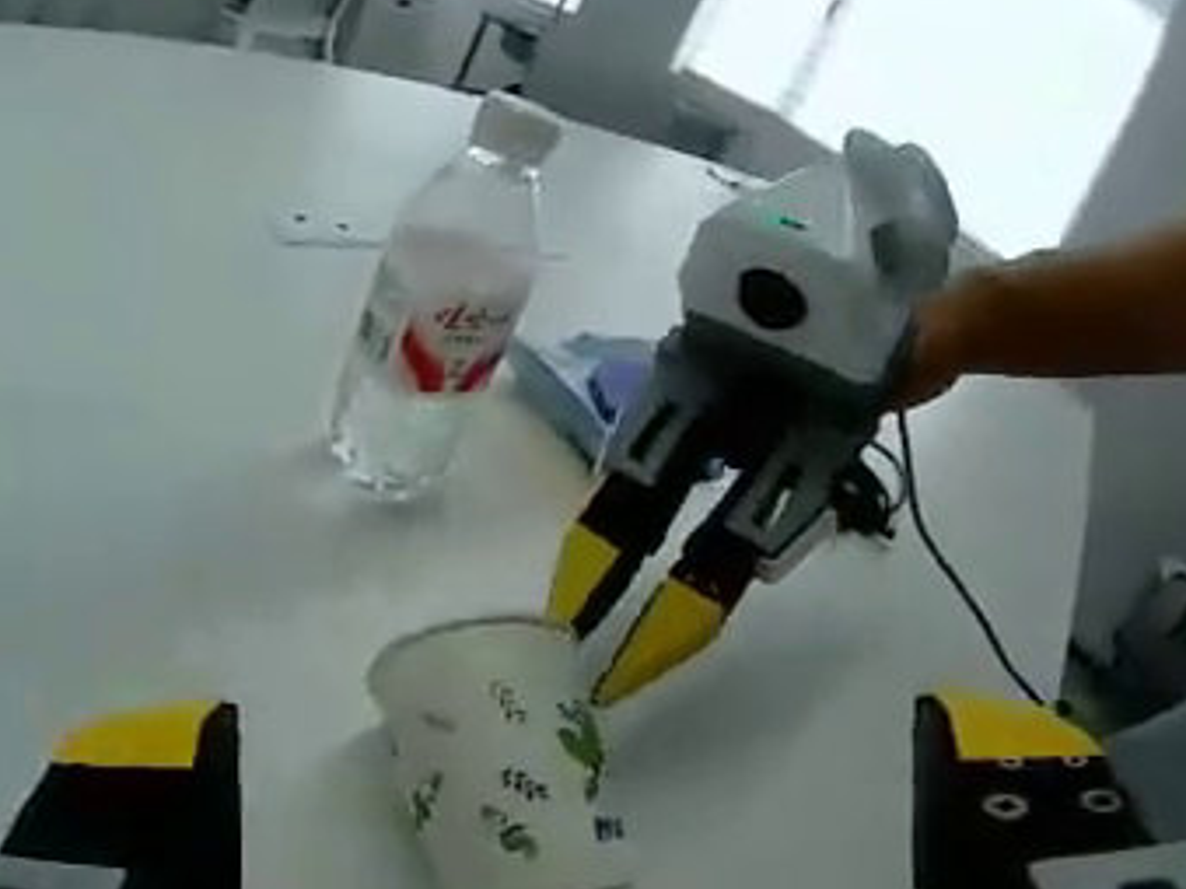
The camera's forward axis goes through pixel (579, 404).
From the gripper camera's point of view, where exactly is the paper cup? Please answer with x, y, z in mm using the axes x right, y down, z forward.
[-25, 81, 178]
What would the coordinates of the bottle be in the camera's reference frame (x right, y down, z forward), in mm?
[-46, -36, 263]
